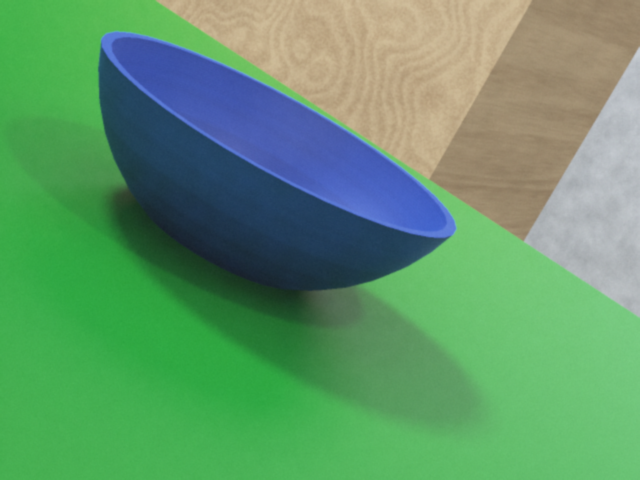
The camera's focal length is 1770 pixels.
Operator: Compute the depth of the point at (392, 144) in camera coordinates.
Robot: 159.3 cm
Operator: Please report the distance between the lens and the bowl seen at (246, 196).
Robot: 44.4 cm
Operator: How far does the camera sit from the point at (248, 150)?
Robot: 53.8 cm
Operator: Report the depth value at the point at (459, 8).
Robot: 156.4 cm
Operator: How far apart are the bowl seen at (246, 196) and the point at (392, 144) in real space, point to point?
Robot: 115.5 cm
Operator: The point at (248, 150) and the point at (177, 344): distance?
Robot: 14.3 cm
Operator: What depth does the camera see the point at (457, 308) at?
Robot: 57.0 cm
